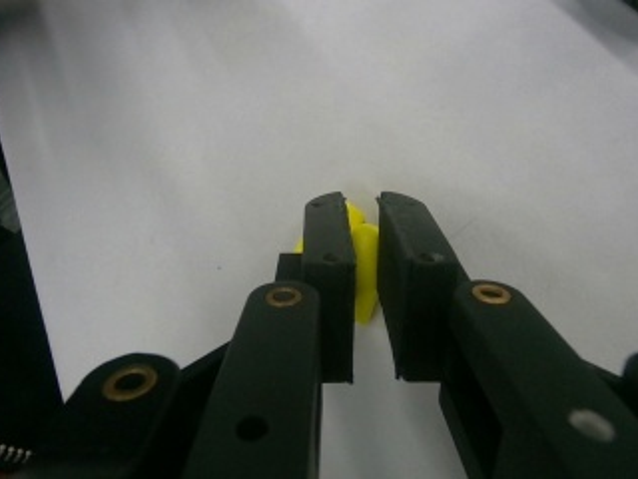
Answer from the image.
Between point (294, 156) and point (80, 192), the lens is nearest to point (294, 156).
Between point (503, 338) and point (116, 264), the lens is nearest to point (503, 338).
Between point (188, 184) and point (8, 94), the lens is nearest to point (188, 184).
The direct distance between point (8, 94) and point (294, 156) works out to 6 in.
Seen from the camera, point (82, 98) lies at a depth of 7 in.
